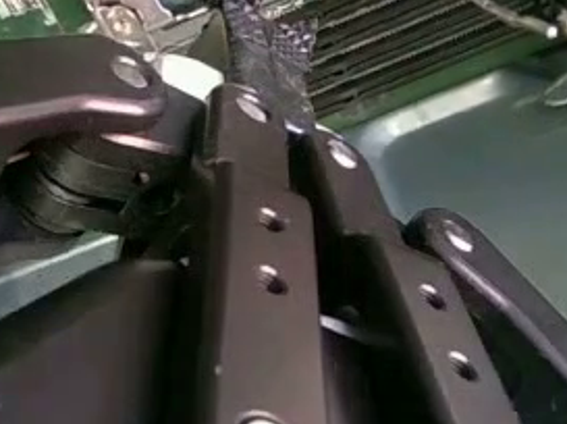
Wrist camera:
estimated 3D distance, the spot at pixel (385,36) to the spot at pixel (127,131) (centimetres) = 16.2
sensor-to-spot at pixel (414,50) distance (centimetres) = 25.7
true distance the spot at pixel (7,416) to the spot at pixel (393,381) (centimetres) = 4.0
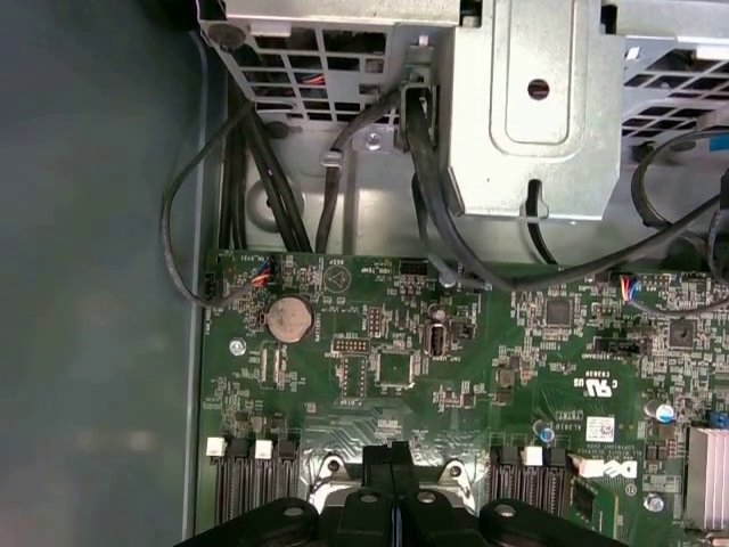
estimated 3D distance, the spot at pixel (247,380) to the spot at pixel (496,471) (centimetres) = 12.0
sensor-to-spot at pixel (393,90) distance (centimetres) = 17.1
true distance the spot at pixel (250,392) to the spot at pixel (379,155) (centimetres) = 12.8
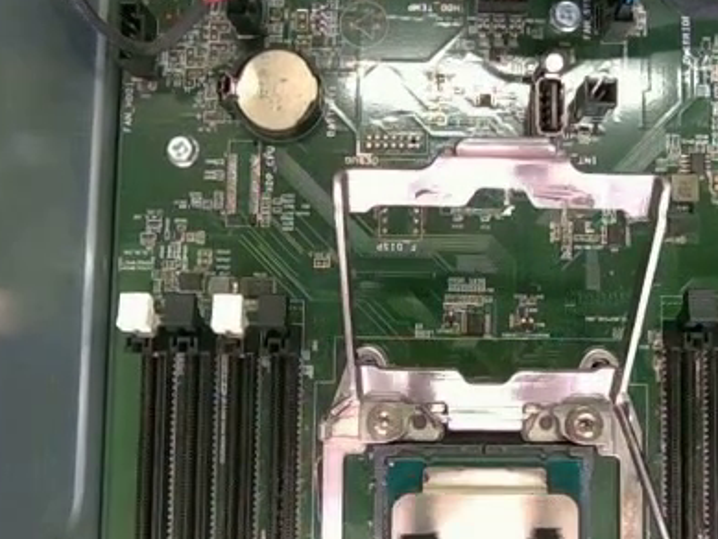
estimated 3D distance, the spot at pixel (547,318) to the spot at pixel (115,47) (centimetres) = 12.2
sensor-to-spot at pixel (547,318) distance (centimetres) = 17.4
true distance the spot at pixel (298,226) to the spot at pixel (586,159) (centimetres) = 7.2
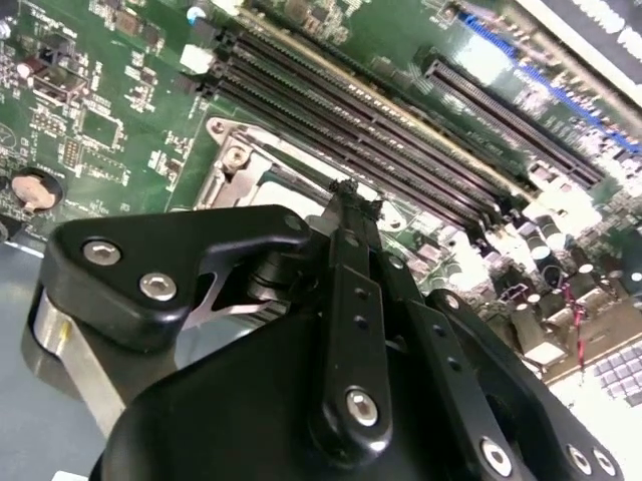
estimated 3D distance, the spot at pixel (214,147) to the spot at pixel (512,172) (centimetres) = 13.2
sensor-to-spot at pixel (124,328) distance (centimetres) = 6.7
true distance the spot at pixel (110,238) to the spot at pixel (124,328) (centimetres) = 1.9
